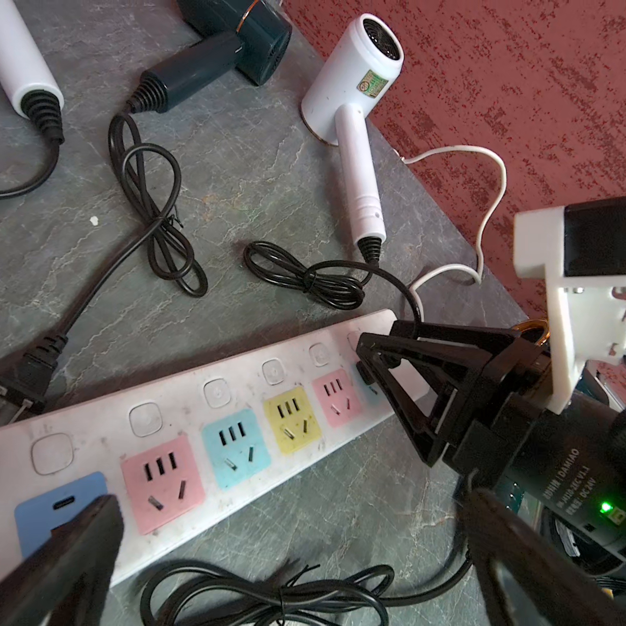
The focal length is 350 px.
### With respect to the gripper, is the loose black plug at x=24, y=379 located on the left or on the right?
left

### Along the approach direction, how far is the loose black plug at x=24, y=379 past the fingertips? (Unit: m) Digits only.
0.085

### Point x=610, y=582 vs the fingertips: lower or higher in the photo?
lower

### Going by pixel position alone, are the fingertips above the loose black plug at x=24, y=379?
no

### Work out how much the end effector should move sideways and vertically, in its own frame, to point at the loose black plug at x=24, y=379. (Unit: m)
left: 0.138, then down: 0.024

